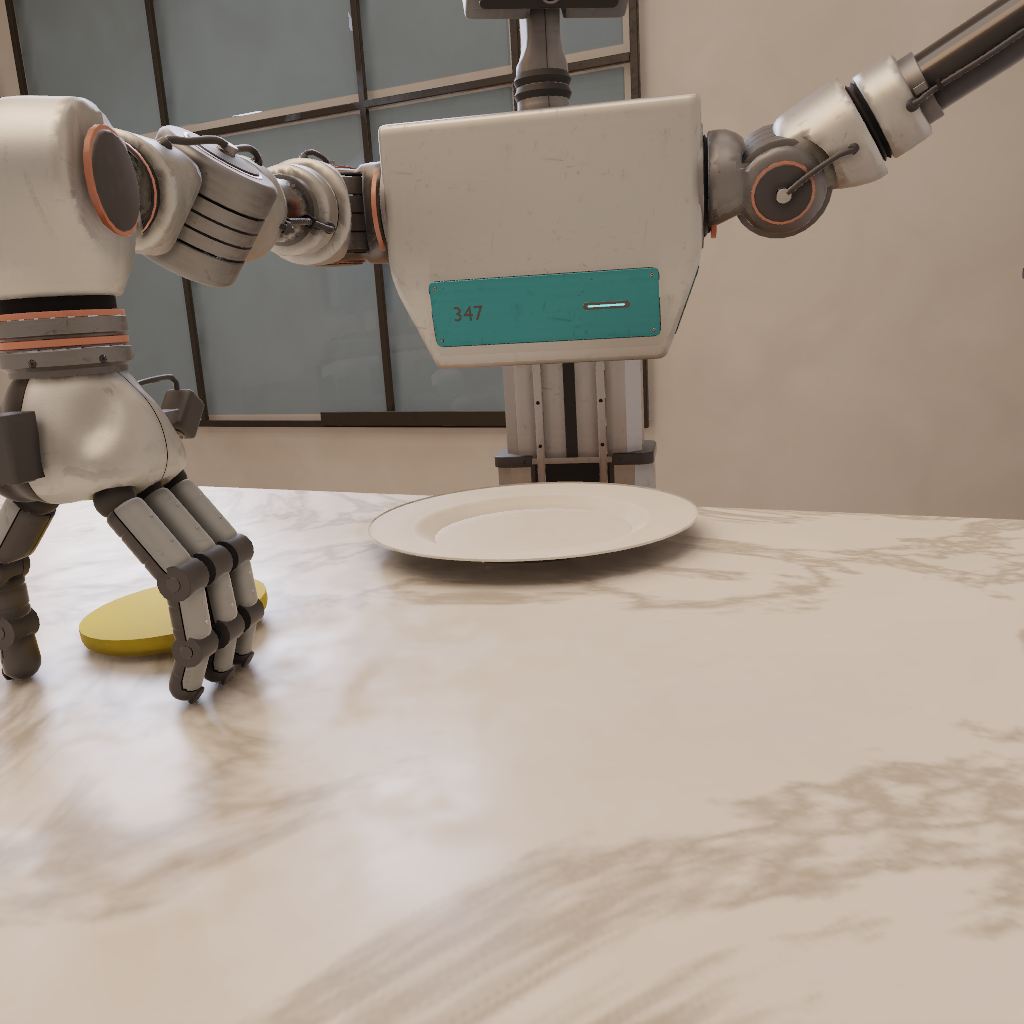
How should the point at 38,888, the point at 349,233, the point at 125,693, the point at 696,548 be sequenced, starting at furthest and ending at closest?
the point at 349,233
the point at 696,548
the point at 125,693
the point at 38,888

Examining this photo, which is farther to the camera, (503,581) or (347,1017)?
(503,581)

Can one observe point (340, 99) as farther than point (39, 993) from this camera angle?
Yes

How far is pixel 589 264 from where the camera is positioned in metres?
0.99

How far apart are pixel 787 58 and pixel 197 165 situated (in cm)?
279.2

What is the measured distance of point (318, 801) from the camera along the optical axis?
1.140 ft

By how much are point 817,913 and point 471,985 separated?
0.10 m

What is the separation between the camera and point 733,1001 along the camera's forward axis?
0.24 m

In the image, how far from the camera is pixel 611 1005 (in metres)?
0.24

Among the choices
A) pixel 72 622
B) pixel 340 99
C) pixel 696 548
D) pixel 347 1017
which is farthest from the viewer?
pixel 340 99

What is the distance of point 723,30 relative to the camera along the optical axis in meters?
2.99

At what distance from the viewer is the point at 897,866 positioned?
0.29 metres

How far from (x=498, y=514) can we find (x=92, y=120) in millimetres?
452

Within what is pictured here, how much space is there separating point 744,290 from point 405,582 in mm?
2803

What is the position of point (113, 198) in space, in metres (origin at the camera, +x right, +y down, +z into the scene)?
(-0.184, -0.145, 0.417)

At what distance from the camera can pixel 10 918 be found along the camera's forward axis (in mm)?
289

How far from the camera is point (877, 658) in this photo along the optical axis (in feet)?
1.47

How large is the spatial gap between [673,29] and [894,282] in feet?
3.73

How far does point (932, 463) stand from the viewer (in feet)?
9.90

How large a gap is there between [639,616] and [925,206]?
283.2 cm

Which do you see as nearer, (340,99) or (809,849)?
(809,849)

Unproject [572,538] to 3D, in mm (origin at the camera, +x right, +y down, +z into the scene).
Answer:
(47, 20, 693)

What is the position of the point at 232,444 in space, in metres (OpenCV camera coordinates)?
(-1.339, -0.323, 4.314)
